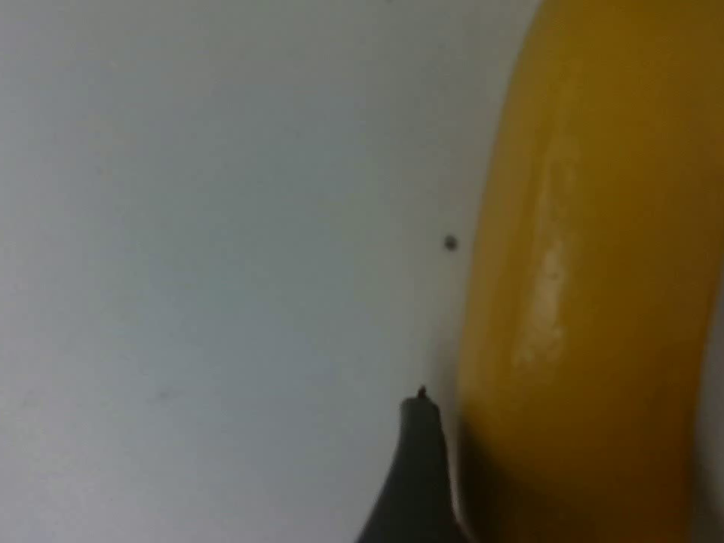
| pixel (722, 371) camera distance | 5.3 inches. |
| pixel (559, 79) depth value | 3.8 inches. |
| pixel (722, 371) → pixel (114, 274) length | 4.6 inches. |
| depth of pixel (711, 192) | 3.7 inches. |
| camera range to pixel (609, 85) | 3.6 inches. |
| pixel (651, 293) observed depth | 3.7 inches. |
